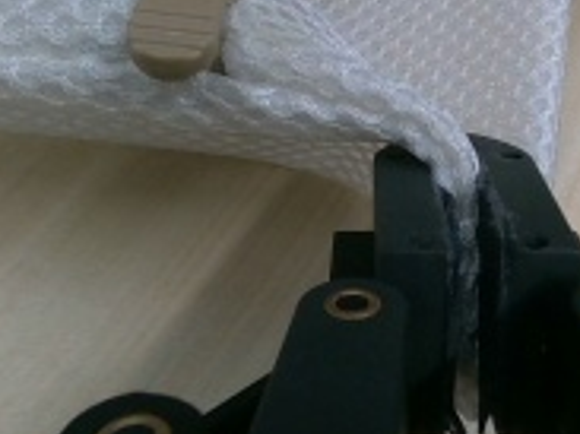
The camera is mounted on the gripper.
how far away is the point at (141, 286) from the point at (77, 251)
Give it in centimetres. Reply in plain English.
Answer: The point at (77, 251) and the point at (141, 286) are 1.3 centimetres apart.
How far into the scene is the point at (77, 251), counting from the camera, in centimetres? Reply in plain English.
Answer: The point at (77, 251) has a depth from the camera of 13.0 centimetres.
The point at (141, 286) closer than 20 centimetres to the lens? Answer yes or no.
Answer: yes
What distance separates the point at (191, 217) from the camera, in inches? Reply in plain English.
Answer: In this image, the depth of the point at (191, 217) is roughly 5.2 inches.
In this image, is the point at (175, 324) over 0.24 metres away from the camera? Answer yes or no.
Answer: no
